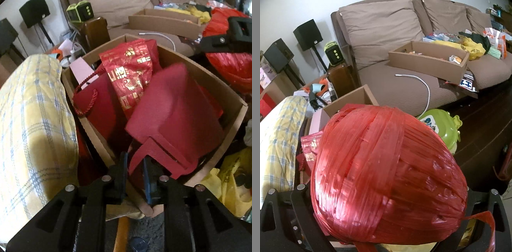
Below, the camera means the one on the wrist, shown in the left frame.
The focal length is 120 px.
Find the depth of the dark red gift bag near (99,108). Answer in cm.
It's 18.9 centimeters away.
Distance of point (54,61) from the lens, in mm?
238 millimeters.
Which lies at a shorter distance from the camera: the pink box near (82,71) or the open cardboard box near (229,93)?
The open cardboard box, I think.
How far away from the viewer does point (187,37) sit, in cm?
Around 41.7 centimeters.
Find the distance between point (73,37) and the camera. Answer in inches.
Maybe 22.0 inches.
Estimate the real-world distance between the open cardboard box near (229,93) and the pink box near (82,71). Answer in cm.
Somewhere around 30.8 centimeters.
